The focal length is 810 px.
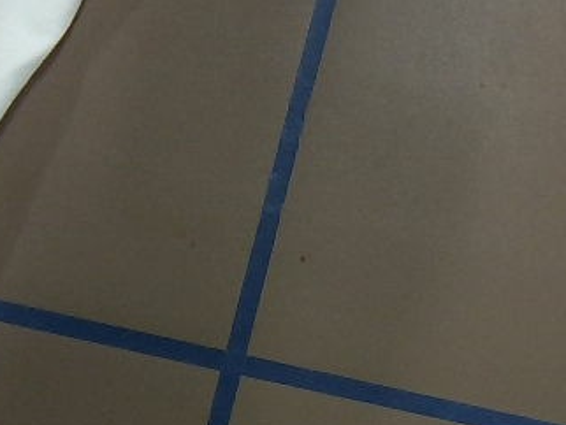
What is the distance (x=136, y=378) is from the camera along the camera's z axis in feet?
1.292

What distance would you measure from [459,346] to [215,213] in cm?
13.8

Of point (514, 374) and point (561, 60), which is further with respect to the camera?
point (561, 60)

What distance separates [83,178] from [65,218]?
0.022 metres

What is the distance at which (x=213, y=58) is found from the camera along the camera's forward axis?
42.3cm

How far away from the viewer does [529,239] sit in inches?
15.80

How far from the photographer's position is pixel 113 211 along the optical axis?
41.0 cm

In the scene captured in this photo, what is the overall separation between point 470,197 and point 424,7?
0.103 m

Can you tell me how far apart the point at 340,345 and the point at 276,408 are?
1.68 inches

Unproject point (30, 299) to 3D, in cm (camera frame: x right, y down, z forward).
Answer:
(-12.0, 4.2, 40.2)

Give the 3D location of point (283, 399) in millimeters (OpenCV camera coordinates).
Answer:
(0, 90, 390)

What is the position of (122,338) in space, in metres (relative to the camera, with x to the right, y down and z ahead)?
(-0.076, 0.060, 0.398)

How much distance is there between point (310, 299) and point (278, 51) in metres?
0.128

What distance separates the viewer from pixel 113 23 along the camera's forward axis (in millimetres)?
429

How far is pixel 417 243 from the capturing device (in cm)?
40.2

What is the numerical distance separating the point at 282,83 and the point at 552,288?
0.566 ft

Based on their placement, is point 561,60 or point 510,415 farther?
point 561,60

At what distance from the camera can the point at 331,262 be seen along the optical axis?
0.402m

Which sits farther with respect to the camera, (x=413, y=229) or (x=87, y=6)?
(x=87, y=6)

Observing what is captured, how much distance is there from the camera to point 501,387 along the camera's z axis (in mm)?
388

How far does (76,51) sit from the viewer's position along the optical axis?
0.426 meters
